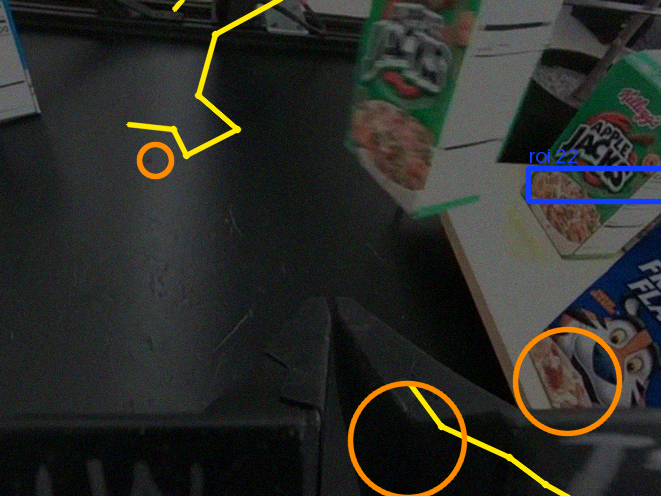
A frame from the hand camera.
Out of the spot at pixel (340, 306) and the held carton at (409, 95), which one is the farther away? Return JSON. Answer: {"answer": "held carton at (409, 95)"}
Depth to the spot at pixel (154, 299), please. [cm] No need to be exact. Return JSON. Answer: {"answer_cm": 30}
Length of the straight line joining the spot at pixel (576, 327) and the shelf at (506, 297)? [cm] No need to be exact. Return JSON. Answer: {"answer_cm": 6}
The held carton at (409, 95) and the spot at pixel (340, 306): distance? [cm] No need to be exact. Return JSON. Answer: {"answer_cm": 15}
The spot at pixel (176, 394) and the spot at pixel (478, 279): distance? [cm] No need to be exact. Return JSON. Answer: {"answer_cm": 21}
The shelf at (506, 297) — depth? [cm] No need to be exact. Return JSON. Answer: {"answer_cm": 31}
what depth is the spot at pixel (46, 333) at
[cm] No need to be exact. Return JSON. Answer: {"answer_cm": 27}
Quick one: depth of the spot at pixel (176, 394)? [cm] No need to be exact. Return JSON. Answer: {"answer_cm": 26}
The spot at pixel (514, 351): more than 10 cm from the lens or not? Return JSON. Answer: {"answer": true}
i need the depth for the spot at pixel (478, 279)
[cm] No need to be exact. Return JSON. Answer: {"answer_cm": 31}
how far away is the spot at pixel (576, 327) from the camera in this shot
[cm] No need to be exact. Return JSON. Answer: {"answer_cm": 25}
